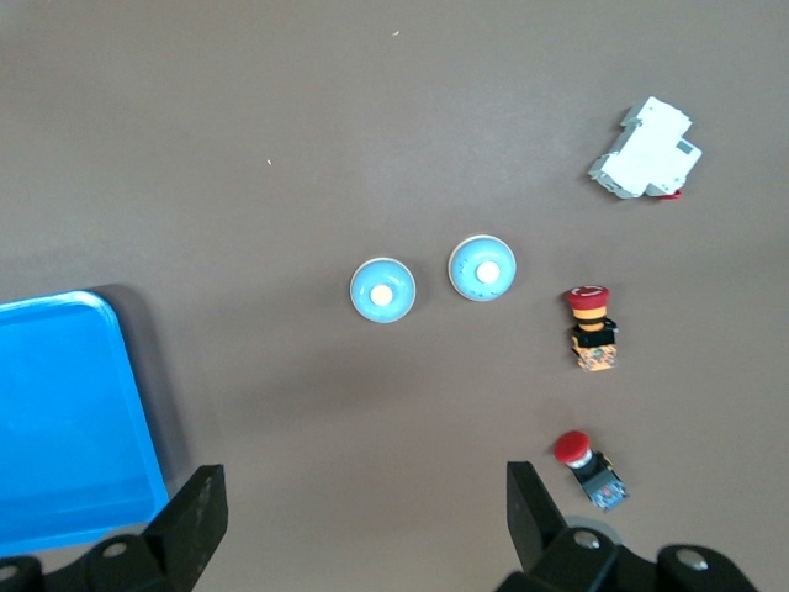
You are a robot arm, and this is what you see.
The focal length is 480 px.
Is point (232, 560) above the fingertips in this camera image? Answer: no
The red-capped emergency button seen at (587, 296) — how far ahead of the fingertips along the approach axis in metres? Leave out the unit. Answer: 0.281
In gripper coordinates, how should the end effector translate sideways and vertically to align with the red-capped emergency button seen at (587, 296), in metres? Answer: right 0.190 and up 0.028
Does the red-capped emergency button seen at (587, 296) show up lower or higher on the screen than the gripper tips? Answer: higher
